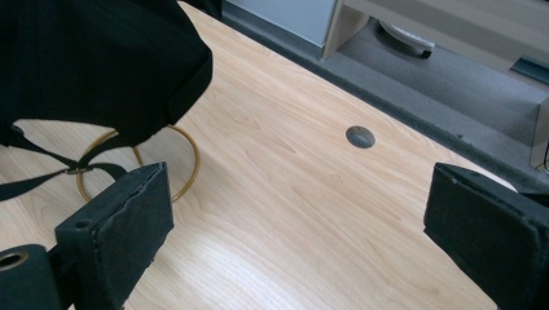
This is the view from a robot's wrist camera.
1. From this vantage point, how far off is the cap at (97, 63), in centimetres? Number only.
19.3
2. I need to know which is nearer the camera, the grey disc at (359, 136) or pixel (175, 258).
pixel (175, 258)
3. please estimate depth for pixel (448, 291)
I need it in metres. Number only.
0.337
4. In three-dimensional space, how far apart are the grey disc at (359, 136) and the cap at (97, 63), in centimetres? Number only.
39.1
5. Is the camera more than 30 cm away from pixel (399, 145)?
Yep.
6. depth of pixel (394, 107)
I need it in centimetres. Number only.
147.2
